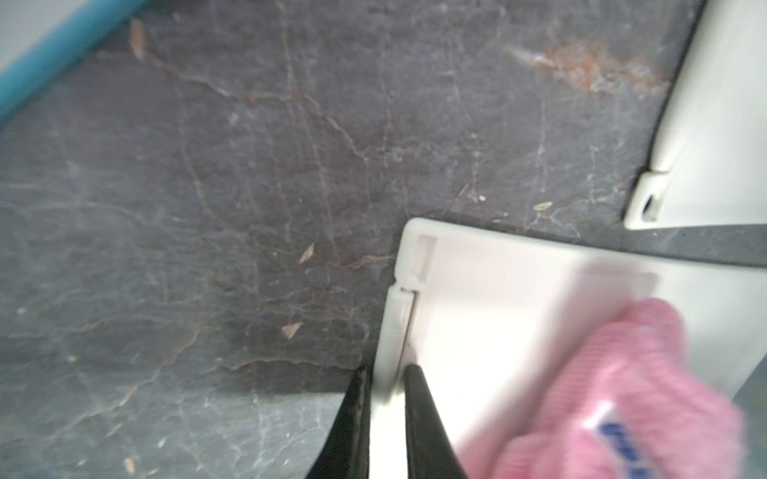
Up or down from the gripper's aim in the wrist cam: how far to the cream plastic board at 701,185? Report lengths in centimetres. 6cm up.
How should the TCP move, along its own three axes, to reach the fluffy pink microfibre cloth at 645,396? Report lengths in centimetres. 9cm to the right, then 0cm down, then 0cm back.
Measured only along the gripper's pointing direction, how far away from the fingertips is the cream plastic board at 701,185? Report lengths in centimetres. About 3cm.
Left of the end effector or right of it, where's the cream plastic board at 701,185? Right.
